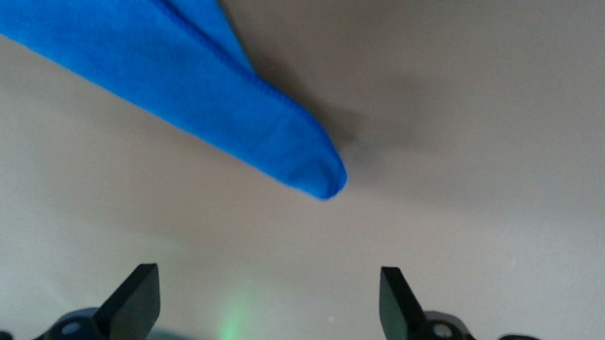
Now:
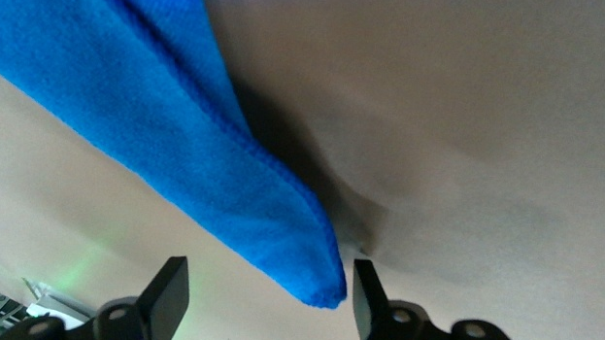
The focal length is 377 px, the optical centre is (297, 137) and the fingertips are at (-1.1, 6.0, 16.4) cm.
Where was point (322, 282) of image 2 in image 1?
[331, 175]
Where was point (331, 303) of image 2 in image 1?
[340, 187]
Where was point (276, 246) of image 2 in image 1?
[296, 163]
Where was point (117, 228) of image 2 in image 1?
[180, 214]
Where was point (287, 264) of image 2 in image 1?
[306, 174]
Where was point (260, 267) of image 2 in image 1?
[290, 183]
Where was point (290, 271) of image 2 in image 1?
[309, 178]
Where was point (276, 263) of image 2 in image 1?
[299, 176]
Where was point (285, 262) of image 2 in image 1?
[304, 174]
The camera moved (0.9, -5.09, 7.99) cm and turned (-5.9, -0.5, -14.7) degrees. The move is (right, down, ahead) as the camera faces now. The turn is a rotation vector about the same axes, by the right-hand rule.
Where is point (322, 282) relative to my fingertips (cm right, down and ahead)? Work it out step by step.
Same point in image 1: (331, 175)
Lens distortion: small
Without the rotation = (331, 175) rotated by (5.9, 0.5, 14.7) degrees = (328, 144)
Shift in y = 144 − 282 = -138 px
Pixels from centre = 144 − 137 = 7 px
Depth = (focal length × move down − pixels from centre × move ahead) ÷ shift = (377 × (-5.09) − 7 × 7.99) ÷ (-138) = (-1918.93 − 55.93) ÷ (-138) = -1974.86 ÷ (-138) = 14.3 cm
Right of the camera = (x − centre x) × depth ÷ focal length = (322 − 297) × 14.3 ÷ 377 = 0.9 cm
Down from the camera = (y − centre y) × depth ÷ focal length = (282 − 137) × 14.3 ÷ 377 = 5.5 cm
Offset = (right, down, depth) − fingertips = (0.9, 5.5, 14.3) − (-1.1, 6.0, 16.4) = (2.0, -0.5, -2.1) cm
Between the fingers? maybe
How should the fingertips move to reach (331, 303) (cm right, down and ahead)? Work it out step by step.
Same point in image 1: (340, 187)
Lens distortion: small
Without the rotation = (340, 187) rotated by (5.9, 0.5, 14.7) degrees = (334, 158)
Shift in y = 158 − 303 = -145 px
Pixels from centre = 158 − 137 = 21 px
Depth = (focal length × move down − pixels from centre × move ahead) ÷ shift = (377 × (-5.09) − 21 × 7.99) ÷ (-145) = (-1918.93 − 167.79) ÷ (-145) = -2086.72 ÷ (-145) = 14.4 cm
Right of the camera = (x − centre x) × depth ÷ focal length = (331 − 297) × 14.4 ÷ 377 = 1.3 cm
Down from the camera = (y − centre y) × depth ÷ focal length = (303 − 137) × 14.4 ÷ 377 = 6.3 cm
Offset = (right, down, depth) − fingertips = (1.3, 6.3, 14.4) − (-1.1, 6.0, 16.4) = (2.4, 0.3, -2.0) cm
Between the fingers? maybe
